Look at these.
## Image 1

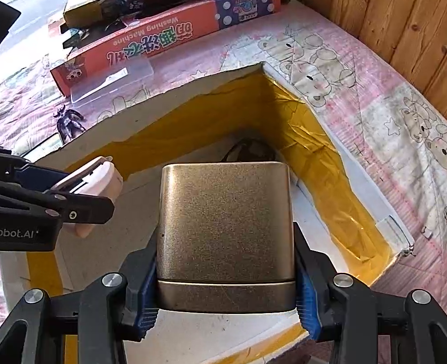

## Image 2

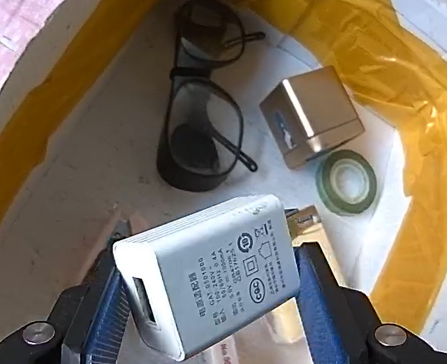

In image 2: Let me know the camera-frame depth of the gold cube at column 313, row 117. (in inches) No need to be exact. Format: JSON {"answer_in": 10}
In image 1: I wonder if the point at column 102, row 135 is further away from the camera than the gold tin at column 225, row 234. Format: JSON {"answer": true}
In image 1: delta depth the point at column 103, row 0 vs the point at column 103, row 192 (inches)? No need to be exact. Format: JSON {"answer_in": 9}
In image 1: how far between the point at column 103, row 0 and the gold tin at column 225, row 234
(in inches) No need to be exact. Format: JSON {"answer_in": 20}
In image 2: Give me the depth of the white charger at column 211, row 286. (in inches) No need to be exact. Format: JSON {"answer_in": 4}
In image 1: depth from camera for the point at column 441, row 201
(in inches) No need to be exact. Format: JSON {"answer_in": 12}
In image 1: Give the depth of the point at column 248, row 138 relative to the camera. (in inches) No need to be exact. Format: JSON {"answer_in": 13}
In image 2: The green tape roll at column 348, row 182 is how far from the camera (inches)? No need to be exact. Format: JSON {"answer_in": 12}
